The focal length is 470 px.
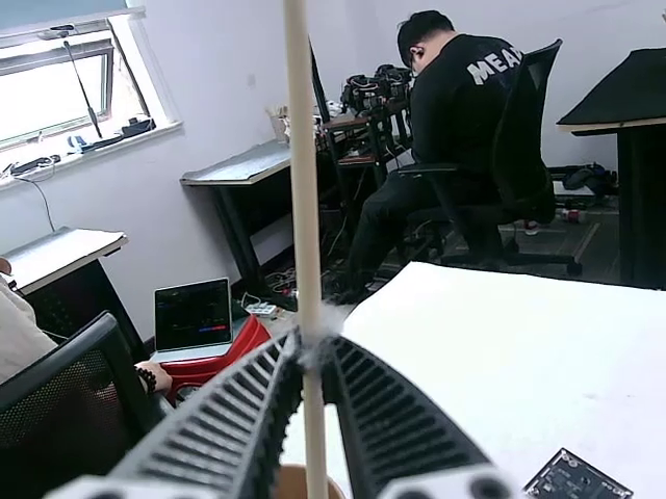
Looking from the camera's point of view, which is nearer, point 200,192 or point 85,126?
point 85,126

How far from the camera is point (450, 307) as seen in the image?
71.0 centimetres

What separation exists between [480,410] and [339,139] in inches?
82.04

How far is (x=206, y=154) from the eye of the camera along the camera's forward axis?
8.697 feet

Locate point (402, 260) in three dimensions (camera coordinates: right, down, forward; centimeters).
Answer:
(36.0, 4.7, 247.8)

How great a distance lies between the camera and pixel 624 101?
4.871 feet

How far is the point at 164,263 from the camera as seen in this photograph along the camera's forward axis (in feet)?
8.252

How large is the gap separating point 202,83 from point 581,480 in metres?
2.657

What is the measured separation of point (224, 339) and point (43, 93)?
4.700ft

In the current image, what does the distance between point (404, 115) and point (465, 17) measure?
68.7 centimetres

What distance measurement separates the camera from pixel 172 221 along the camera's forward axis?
8.293 ft

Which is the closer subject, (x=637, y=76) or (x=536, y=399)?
(x=536, y=399)

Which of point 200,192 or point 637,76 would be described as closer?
point 637,76

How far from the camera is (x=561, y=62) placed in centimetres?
235.9

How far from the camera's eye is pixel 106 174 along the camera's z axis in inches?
90.10

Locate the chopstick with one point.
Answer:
(300, 187)

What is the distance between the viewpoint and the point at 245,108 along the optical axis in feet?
9.237

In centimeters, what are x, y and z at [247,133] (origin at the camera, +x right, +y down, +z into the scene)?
(-52.3, -71.0, 282.8)
